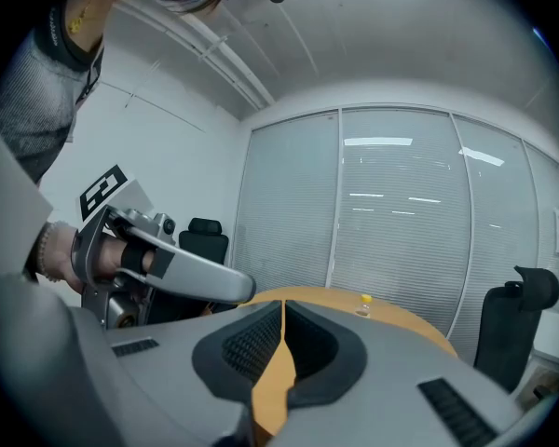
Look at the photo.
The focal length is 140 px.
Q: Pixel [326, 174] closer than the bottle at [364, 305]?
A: No
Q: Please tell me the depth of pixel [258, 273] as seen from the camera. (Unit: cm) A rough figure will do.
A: About 135cm
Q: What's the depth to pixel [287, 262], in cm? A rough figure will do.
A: About 121cm
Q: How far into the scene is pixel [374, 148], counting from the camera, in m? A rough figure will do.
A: About 0.93m
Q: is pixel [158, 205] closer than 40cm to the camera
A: No
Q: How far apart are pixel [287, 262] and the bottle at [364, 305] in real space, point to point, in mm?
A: About 819mm
